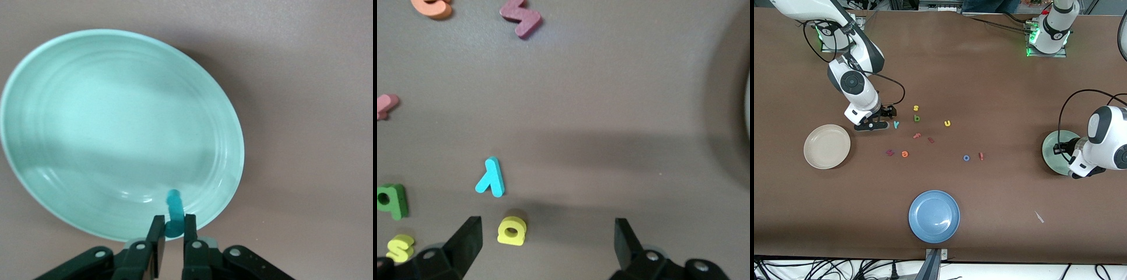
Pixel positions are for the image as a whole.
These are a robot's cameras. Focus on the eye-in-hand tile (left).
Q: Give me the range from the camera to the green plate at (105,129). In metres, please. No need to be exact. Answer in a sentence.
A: The z-distance from the camera to the green plate at (105,129) is 0.20 metres.
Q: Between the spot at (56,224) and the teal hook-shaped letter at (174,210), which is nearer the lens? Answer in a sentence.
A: Of the teal hook-shaped letter at (174,210) and the spot at (56,224), the lower depth value goes to the teal hook-shaped letter at (174,210).
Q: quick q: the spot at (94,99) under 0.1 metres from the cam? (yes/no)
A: No.
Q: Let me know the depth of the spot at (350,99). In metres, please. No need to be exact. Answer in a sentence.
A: Seen from the camera, the spot at (350,99) lies at a depth of 0.18 metres.
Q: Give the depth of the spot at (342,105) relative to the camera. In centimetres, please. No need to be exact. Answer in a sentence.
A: The depth of the spot at (342,105) is 19 centimetres.
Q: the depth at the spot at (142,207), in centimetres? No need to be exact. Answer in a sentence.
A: From the viewpoint of this photo, the spot at (142,207) is 24 centimetres away.
